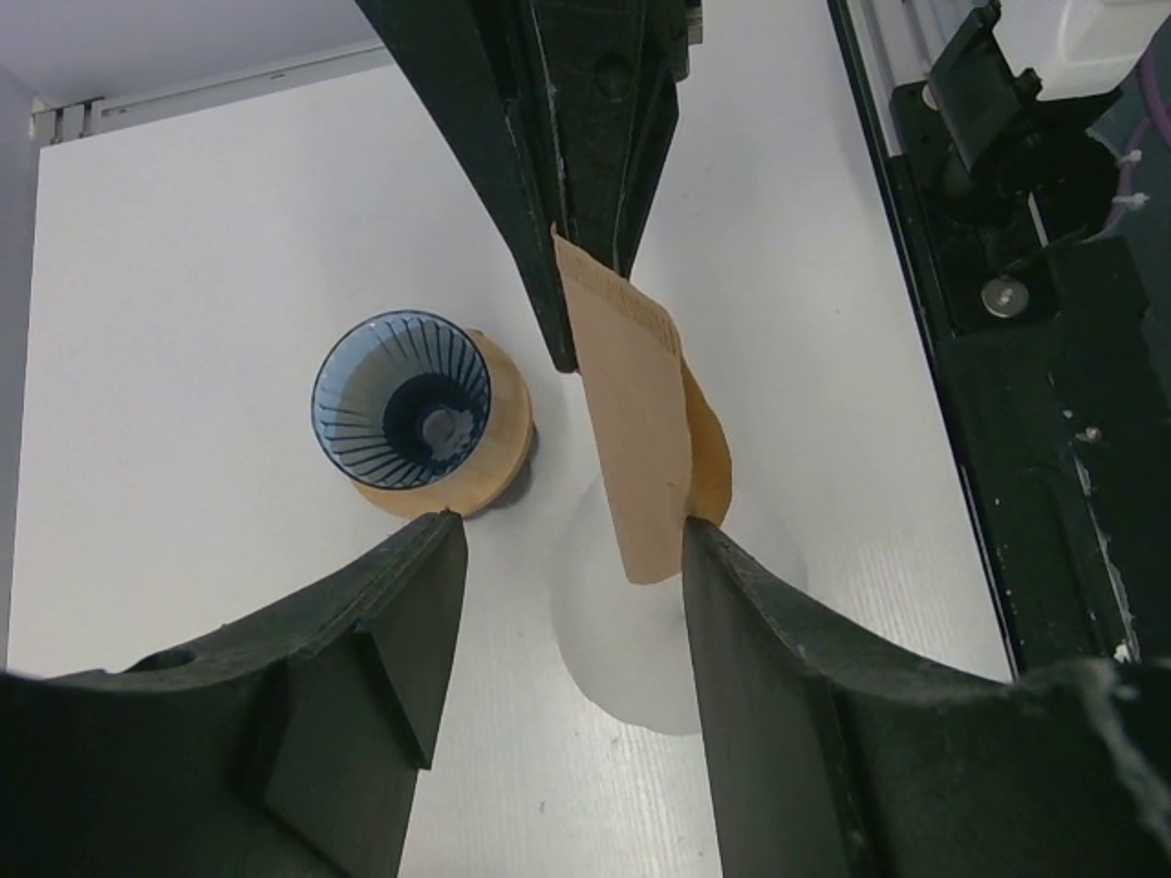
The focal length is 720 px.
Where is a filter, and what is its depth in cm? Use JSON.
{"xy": [405, 385], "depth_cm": 42.5}
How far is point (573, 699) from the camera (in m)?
0.47
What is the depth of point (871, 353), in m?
0.49
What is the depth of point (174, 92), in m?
0.66
